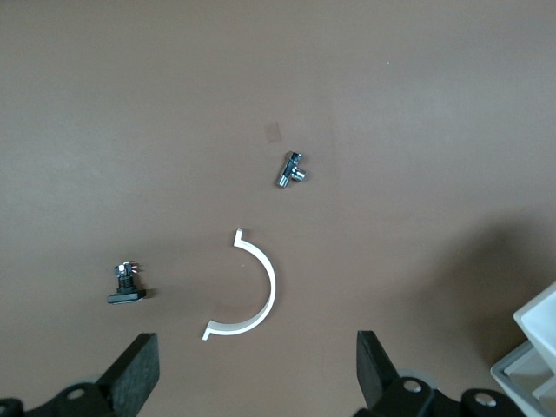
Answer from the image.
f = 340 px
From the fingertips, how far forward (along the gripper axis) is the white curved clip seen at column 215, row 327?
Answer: 15.2 in
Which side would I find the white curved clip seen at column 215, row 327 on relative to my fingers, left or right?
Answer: left
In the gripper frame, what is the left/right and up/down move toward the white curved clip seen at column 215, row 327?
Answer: 4.0 in left; 6.6 in down
